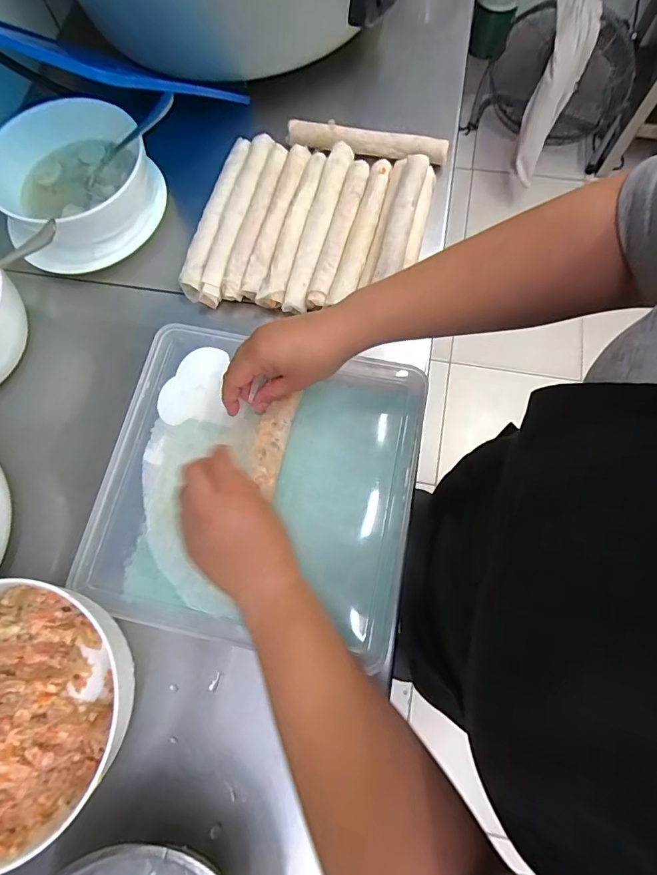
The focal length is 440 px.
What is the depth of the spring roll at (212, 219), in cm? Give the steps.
Edges: (239, 138), (186, 296)
True span ≈ 19.7 cm
Apparent span = √((239 − 186)² + (296 − 138)²) = 167 px
Distance = focal length × true span / apparent span = 440 × 19.7 / 167 = 51.9 cm
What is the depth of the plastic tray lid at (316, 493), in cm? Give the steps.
Edges: (110, 459), (408, 525)
True span ≈ 29.7 cm
Apparent span = √((408 − 110)² + (525 − 459)²) = 305 px
Distance = focal length × true span / apparent span = 440 × 29.7 / 305 = 42.8 cm
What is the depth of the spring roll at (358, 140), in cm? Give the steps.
Edges: (288, 131), (447, 153)
True span ≈ 19.8 cm
Apparent span = √((447 − 288)² + (153 − 131)²) = 161 px
Distance = focal length × true span / apparent span = 440 × 19.8 / 161 = 54.1 cm
